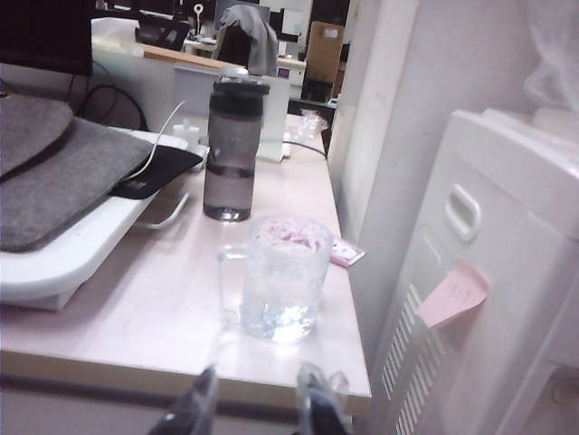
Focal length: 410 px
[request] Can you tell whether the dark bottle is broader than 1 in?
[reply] yes
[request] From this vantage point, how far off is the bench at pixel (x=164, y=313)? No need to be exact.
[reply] 15 in
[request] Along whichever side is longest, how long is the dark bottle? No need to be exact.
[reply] 8 in
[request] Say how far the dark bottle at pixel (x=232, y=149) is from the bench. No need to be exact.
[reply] 9 in
